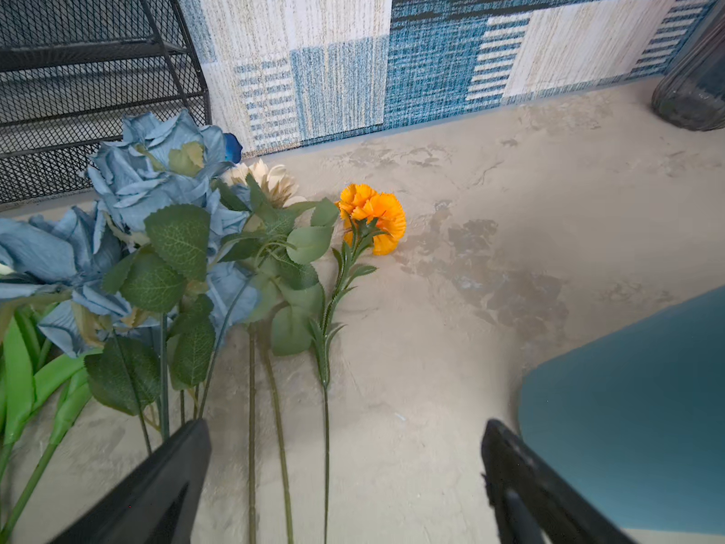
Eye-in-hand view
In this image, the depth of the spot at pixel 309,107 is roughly 41.3 centimetres.
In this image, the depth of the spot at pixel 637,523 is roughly 18.8 centimetres.
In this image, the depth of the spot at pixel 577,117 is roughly 47.6 centimetres.
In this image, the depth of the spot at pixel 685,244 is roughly 35.1 centimetres.
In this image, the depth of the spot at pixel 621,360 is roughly 17.4 centimetres.
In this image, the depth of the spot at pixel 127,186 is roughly 14.7 centimetres.
